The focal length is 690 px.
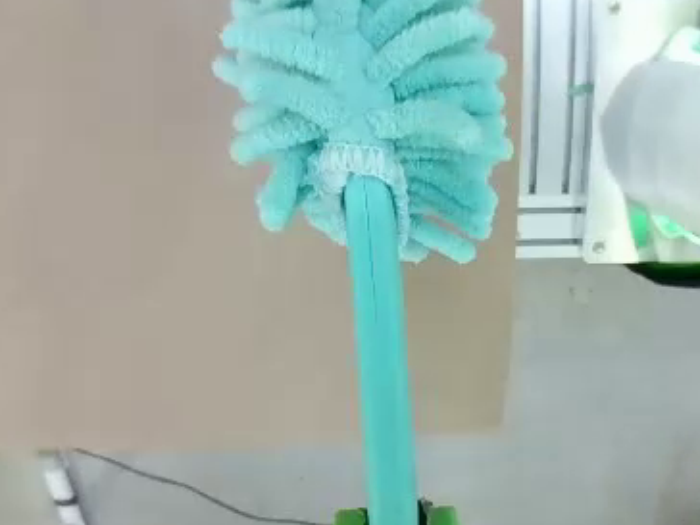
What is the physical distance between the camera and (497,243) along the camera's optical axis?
0.448m

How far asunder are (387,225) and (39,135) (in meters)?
0.362

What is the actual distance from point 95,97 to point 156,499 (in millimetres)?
1449

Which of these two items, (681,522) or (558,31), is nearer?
(558,31)

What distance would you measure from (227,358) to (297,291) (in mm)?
72

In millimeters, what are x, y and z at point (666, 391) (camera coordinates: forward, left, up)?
(1547, -768, -294)

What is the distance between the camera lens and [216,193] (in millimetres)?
437

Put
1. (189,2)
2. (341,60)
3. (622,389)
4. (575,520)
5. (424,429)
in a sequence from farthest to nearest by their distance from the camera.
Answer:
1. (575,520)
2. (622,389)
3. (424,429)
4. (189,2)
5. (341,60)

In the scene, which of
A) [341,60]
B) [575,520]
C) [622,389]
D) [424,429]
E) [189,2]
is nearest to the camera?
[341,60]

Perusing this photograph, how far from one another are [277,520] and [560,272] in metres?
0.926

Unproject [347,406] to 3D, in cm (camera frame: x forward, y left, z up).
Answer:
(49.5, 0.2, -10.4)

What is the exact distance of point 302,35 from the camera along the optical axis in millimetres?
142

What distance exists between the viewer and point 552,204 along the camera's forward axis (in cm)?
59.4

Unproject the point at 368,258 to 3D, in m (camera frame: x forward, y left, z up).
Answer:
(0.133, -0.003, 0.001)

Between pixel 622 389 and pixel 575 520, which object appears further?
pixel 575 520

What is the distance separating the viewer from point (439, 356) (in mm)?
480

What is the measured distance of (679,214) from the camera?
48.1cm

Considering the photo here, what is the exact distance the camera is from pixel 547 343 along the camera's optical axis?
4.887 feet

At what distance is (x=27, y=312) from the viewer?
1.528 ft

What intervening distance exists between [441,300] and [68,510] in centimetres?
149.8

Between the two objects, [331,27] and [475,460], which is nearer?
[331,27]

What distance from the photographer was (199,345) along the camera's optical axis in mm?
476

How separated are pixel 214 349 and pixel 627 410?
1.364 meters
